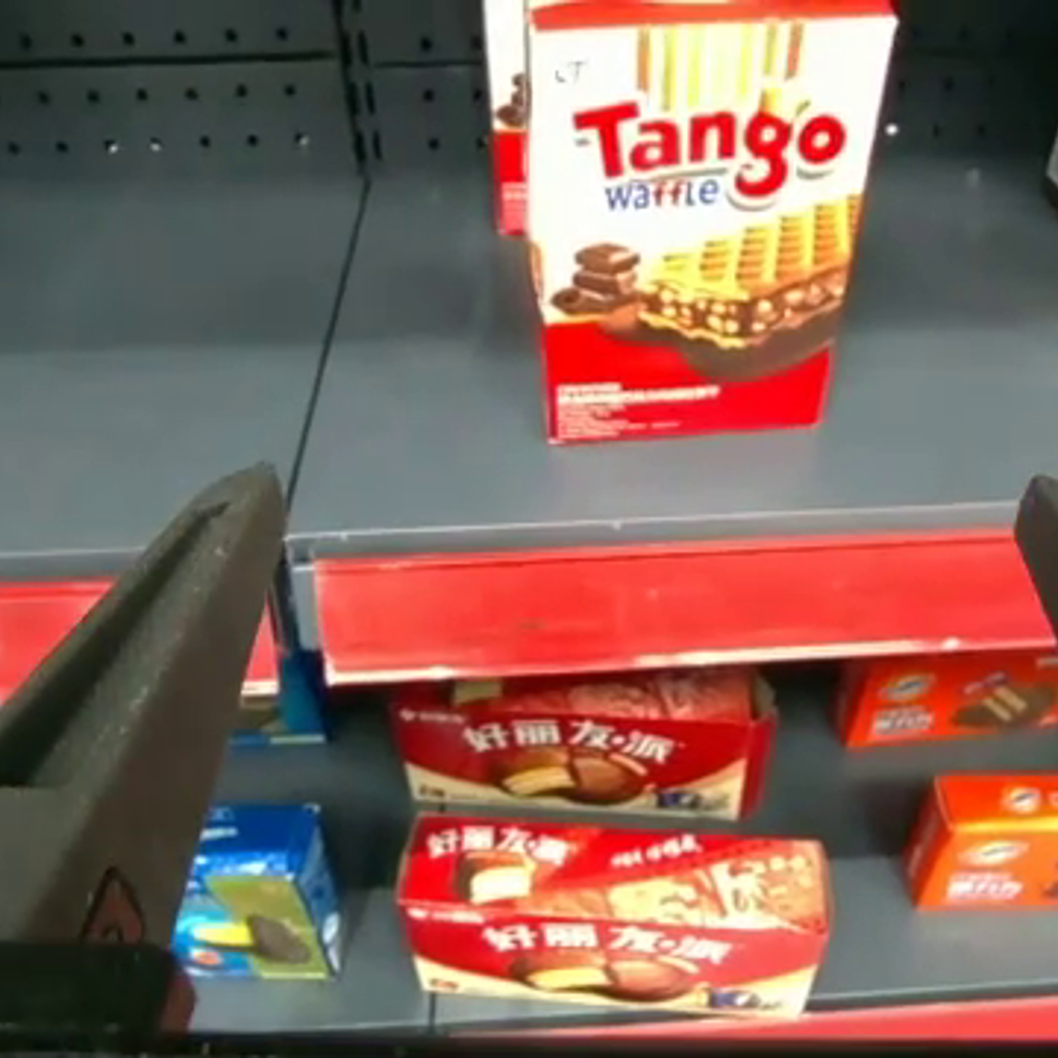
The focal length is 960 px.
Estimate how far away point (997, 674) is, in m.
0.66
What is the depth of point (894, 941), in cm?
58.7
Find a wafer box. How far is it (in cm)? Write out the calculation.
Pixel: (703, 204)
Edge pixels: (524, 221), (859, 221)
Apparent size = 859 − 524 = 335 px
True size ≈ 10.0 cm
Distance from the camera = focal length × true size ÷ apparent size = 960 × 10.0 ÷ 335 = 28.7 cm
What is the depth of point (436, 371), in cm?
36.1
